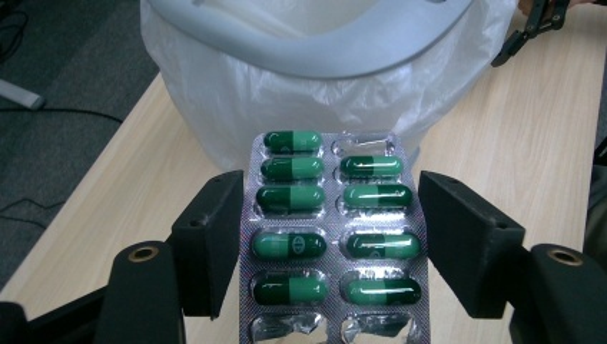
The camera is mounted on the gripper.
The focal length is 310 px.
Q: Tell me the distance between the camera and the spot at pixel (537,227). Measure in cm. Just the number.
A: 34.3
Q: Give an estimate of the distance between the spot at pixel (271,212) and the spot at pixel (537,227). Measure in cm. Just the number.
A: 37.4
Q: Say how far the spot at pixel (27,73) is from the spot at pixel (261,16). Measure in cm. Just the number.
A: 182.1
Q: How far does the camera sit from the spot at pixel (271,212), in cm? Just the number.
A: 8.8
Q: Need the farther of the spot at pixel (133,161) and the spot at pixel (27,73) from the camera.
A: spot at pixel (27,73)
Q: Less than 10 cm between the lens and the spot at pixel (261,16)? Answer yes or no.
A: No
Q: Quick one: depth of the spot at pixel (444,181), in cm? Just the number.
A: 8.8
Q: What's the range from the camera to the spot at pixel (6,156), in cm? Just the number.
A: 133.5
